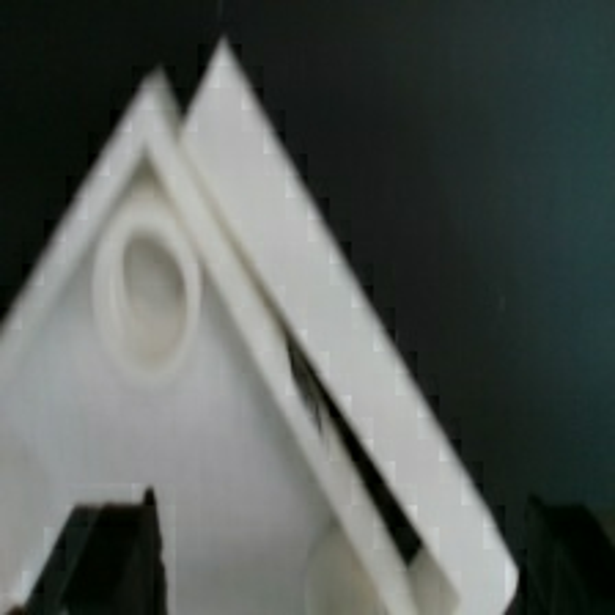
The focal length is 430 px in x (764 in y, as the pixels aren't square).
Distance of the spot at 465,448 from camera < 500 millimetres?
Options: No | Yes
Yes
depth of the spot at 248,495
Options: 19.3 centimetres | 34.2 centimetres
19.3 centimetres
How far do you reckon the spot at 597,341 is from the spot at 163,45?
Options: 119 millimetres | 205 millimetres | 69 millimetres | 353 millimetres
205 millimetres
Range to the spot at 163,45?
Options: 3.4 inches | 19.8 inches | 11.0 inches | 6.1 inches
6.1 inches
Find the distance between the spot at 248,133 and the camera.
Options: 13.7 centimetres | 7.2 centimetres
13.7 centimetres
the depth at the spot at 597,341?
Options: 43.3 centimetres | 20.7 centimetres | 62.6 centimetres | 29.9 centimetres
20.7 centimetres
